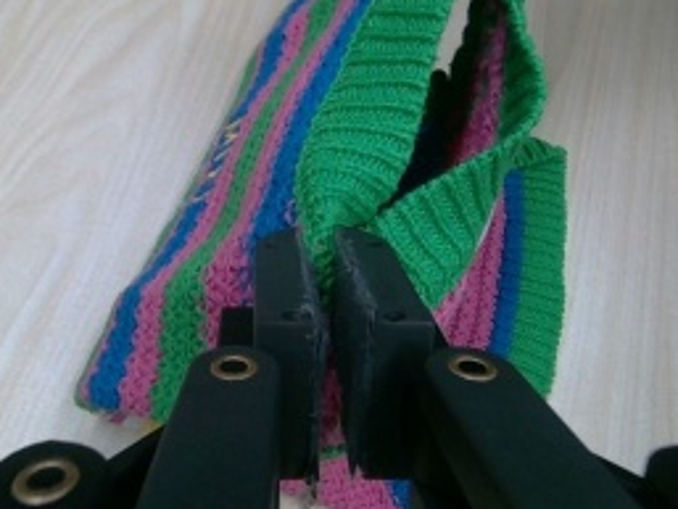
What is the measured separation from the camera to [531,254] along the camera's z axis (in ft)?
0.681

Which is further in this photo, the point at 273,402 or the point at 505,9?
the point at 505,9

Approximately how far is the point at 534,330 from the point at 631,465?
0.167ft

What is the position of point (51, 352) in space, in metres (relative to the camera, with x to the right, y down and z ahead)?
(-0.095, 0.032, 0.179)

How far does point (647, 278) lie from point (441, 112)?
12.9 centimetres

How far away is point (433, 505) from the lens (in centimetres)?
7.2

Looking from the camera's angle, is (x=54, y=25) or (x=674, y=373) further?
(x=54, y=25)

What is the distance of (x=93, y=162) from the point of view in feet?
0.690

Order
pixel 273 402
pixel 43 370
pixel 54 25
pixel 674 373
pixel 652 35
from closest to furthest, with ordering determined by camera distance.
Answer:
pixel 273 402, pixel 43 370, pixel 674 373, pixel 54 25, pixel 652 35

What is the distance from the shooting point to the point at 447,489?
0.071 meters

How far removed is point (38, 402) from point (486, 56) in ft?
0.531

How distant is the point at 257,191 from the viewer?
11.7 cm

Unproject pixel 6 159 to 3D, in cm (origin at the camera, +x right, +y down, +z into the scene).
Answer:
(-12.8, -3.6, 20.4)

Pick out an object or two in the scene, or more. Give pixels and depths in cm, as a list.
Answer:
- garment [394, 96]: 10.8 cm

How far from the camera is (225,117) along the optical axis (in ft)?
0.745

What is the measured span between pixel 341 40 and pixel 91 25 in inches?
6.66

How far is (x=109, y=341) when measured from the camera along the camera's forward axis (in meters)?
0.157

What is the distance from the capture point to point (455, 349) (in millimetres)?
77
